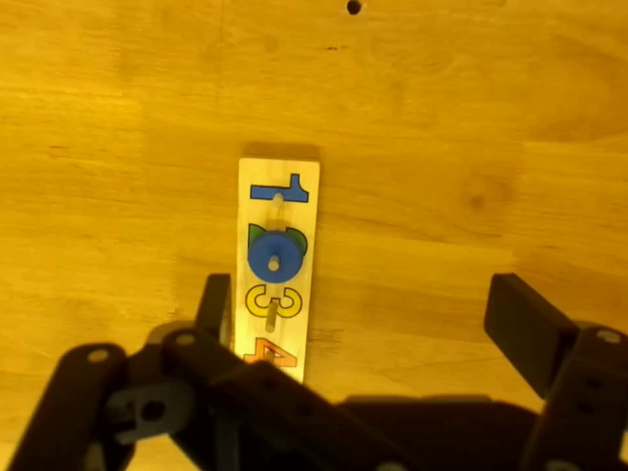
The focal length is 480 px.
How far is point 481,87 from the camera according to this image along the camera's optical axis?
0.312m

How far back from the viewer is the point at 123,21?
0.973 ft

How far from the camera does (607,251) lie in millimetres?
349

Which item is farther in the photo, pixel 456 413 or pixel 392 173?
pixel 392 173

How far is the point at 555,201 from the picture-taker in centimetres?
33.6

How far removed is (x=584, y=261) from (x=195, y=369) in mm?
329

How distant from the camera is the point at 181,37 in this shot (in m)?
0.300

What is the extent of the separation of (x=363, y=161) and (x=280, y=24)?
0.101m

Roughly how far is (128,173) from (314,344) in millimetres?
189

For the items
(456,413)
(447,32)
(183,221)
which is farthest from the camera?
(183,221)

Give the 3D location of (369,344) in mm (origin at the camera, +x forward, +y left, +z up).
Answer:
(373, -42, -84)

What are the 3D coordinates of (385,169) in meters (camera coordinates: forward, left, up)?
(0.328, -0.048, 0.044)

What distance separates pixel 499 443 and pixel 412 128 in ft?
0.845

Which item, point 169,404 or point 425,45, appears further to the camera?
point 425,45

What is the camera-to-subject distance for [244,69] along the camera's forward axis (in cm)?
30.7

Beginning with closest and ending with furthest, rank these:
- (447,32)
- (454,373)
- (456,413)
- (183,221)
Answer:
(456,413) → (447,32) → (183,221) → (454,373)

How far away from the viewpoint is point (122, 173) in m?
0.328

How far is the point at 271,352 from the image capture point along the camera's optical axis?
368 millimetres

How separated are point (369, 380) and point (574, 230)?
0.182m

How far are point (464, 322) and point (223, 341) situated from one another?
27.0cm

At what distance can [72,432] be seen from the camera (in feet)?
0.263

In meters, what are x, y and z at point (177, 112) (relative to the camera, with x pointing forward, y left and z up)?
(0.315, 0.091, 0.082)

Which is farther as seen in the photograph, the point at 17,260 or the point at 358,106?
the point at 17,260
